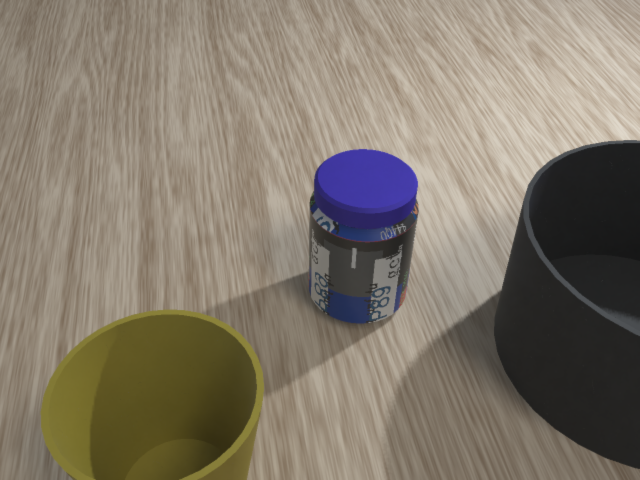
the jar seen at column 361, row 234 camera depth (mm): 374
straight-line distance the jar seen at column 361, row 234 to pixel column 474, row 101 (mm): 305
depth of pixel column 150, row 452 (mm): 356
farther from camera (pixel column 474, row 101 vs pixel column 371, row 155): pixel column 474, row 101
